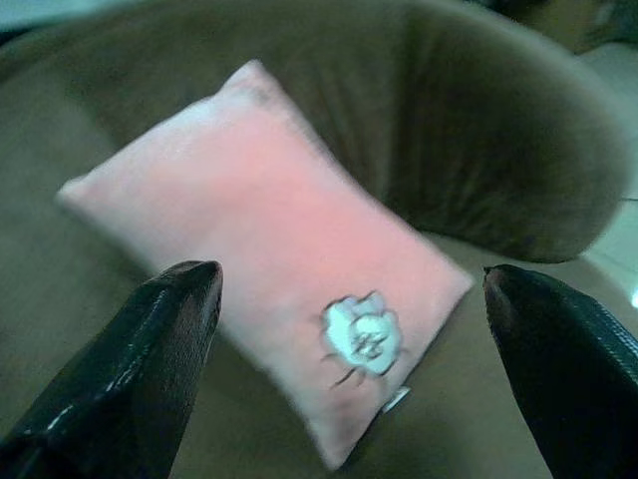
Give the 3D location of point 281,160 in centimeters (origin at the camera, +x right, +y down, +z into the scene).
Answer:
(-4.3, -8.5, 43.5)

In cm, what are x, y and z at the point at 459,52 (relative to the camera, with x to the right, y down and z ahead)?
(18.3, -25.1, 54.4)

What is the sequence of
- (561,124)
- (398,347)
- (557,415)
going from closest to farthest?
(557,415), (398,347), (561,124)

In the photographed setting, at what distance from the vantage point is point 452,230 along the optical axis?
652 mm

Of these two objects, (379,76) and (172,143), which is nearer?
(172,143)

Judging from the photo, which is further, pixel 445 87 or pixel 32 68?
pixel 445 87

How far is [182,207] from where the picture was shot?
15.69 inches

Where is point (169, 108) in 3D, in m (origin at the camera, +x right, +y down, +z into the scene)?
(-0.183, -0.158, 0.488)

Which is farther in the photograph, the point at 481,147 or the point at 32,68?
the point at 481,147

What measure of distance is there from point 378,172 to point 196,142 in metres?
0.29

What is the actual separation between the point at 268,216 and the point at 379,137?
26.8cm

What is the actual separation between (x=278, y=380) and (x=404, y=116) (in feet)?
1.31

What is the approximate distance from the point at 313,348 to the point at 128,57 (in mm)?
395

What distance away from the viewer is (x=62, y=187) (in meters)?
0.41

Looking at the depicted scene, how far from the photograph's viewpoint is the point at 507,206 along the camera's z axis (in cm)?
57.5

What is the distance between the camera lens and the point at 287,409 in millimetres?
437

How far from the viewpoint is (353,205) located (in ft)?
1.51

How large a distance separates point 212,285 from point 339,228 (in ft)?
1.09

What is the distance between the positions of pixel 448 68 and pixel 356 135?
151mm

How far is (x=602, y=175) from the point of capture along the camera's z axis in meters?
0.51

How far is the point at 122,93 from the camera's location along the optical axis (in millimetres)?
467

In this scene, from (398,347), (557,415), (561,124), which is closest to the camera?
(557,415)

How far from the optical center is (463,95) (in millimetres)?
549
